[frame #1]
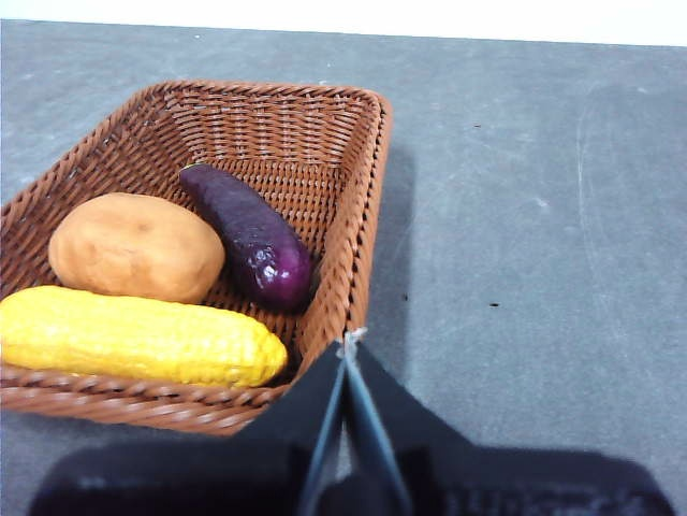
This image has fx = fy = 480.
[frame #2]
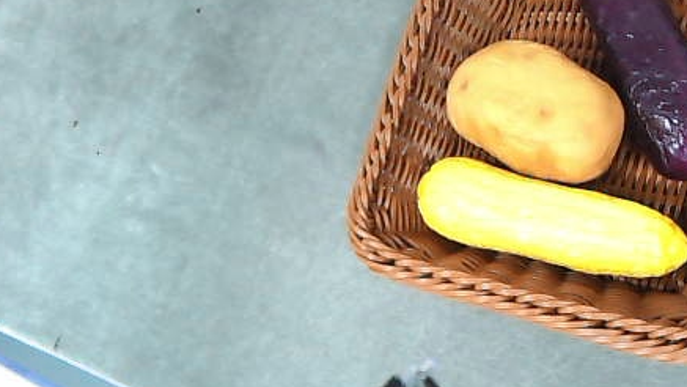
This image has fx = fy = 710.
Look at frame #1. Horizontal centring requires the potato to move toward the right.
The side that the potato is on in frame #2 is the right.
